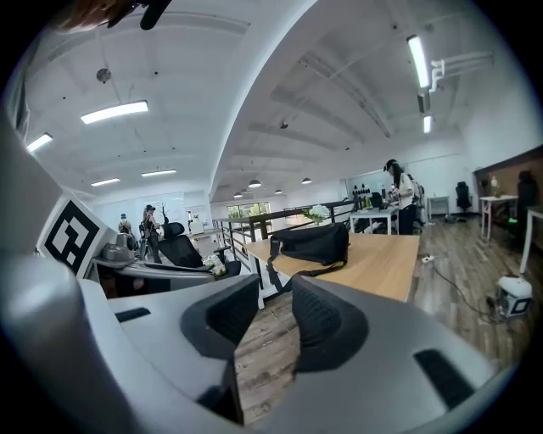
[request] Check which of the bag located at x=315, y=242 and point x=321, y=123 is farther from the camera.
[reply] point x=321, y=123
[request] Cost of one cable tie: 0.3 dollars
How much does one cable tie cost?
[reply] One cable tie costs 0.3 dollars.
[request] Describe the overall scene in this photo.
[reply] This is a wide fisheye view of a bright indoor workspace with a white ceiling, strip lights and a wood-look floor. A gripper with dark jaws fills the foreground, with a wooden-topped table just beyond it. Further back there are people, desks, chairs and a railing.
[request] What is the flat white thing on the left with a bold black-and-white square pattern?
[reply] A printed visual marker
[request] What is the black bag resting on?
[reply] A wooden-topped table
